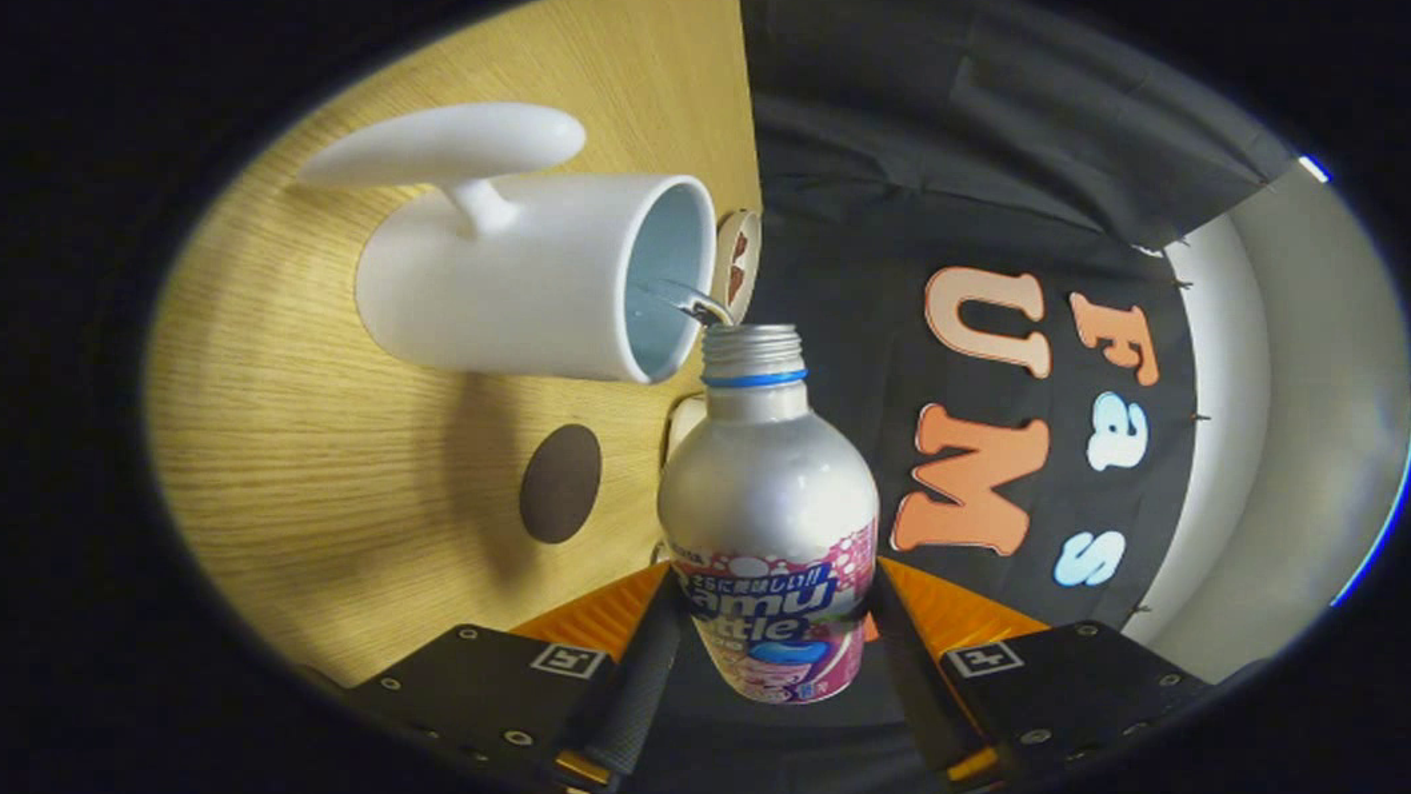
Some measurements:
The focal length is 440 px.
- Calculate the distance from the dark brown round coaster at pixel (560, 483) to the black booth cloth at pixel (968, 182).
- 0.969 metres
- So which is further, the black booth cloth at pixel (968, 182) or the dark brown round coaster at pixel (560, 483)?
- the black booth cloth
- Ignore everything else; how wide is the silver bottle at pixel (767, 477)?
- 0.060 metres
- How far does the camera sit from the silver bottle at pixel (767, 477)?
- 0.105 metres
